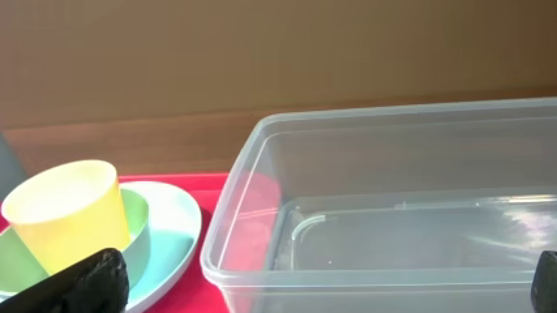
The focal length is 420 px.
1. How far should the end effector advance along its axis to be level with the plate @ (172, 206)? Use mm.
253 millimeters.
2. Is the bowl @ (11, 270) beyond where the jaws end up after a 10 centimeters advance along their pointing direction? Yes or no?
Yes.
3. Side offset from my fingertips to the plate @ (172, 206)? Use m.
Left 0.150 meters.
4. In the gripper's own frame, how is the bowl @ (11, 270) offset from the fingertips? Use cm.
Left 23.3 centimeters, down 15.8 centimeters, forward 15.6 centimeters.
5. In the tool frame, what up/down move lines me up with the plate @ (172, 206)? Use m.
Down 0.173 meters.
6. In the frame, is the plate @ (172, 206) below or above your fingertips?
Above.
